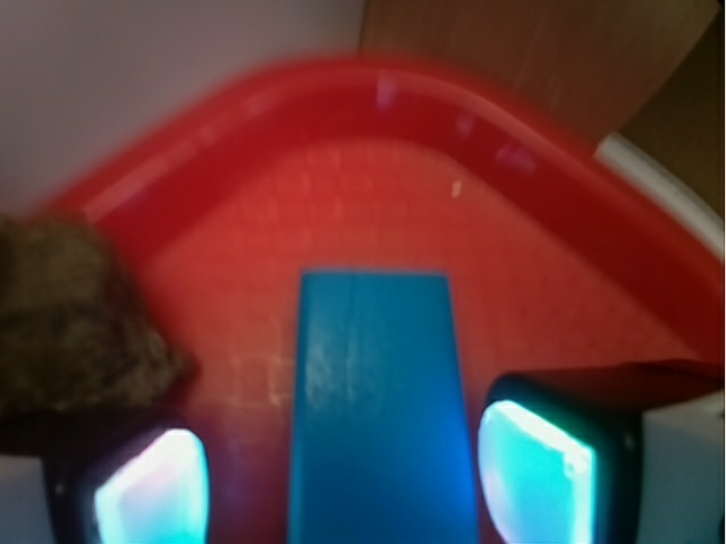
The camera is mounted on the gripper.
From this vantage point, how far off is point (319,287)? 0.080 m.
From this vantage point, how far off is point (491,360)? 0.094 m.
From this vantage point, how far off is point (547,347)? 0.097 m.
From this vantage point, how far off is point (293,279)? 0.097 m.
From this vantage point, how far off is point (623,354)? 0.098 m.
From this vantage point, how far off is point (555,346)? 0.097 m.
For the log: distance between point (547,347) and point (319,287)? 0.064 m.
